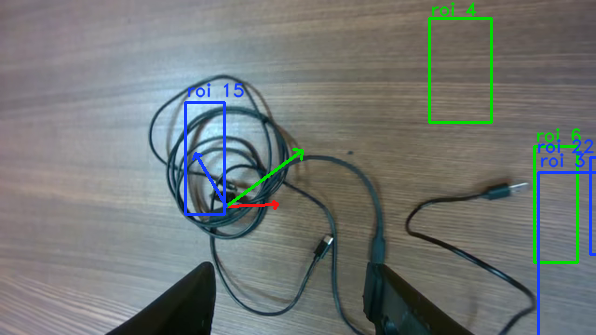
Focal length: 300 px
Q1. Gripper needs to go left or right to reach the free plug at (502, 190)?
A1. Right, judging by the image.

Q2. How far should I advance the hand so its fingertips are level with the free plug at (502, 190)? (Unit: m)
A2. 0.15 metres more.

